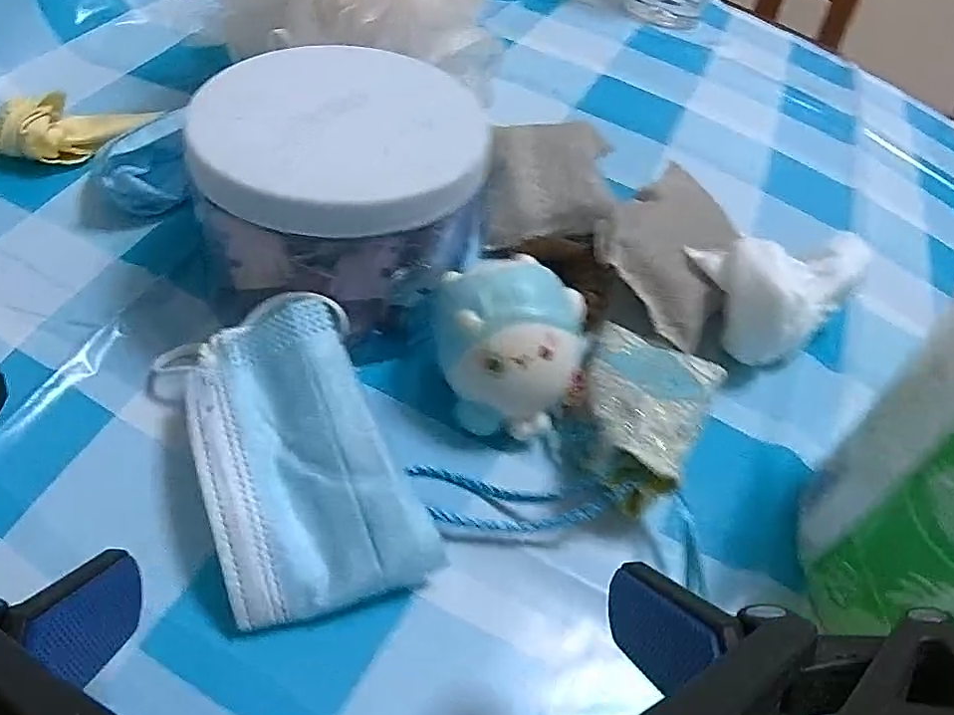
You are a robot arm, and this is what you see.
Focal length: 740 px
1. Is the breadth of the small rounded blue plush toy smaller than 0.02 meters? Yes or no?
No.
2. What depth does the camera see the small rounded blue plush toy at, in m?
Approximately 0.216 meters.
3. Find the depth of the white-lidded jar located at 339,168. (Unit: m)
Approximately 0.210 meters.
